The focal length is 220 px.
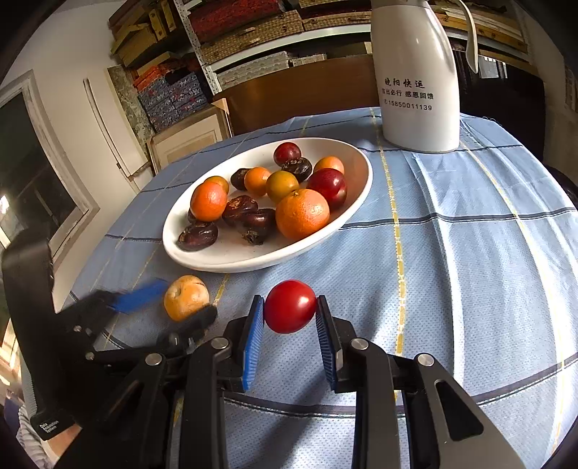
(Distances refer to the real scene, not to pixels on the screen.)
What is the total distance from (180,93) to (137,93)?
41.3 centimetres

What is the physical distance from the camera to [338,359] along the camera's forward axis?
7.1 cm

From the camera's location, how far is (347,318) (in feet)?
0.491

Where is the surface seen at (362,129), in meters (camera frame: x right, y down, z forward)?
(0.137, -0.222, 0.368)

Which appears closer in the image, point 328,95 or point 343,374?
point 343,374

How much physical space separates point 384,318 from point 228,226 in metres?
0.193

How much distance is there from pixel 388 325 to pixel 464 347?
6.1 centimetres

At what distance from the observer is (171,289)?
173mm

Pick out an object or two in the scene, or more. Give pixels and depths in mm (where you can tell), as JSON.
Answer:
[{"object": "small glossy red tomato", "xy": [290, 307], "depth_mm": 116}, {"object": "pale blue checked tablecloth", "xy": [470, 253], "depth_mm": 146}, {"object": "tall white plastic thermos jug", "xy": [415, 72]}, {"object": "wide white ceramic plate", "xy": [202, 263]}]

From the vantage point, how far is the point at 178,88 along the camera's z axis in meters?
1.000

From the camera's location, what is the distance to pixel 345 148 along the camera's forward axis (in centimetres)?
26.3

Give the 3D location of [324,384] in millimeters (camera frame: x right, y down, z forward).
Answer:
(22, 89, 121)

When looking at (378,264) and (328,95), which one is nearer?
(378,264)

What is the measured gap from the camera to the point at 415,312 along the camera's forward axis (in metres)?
0.134

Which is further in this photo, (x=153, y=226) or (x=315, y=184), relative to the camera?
(x=153, y=226)

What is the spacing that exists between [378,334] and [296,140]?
0.298 m

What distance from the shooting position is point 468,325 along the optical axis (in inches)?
4.37

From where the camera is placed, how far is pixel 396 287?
5.98 inches
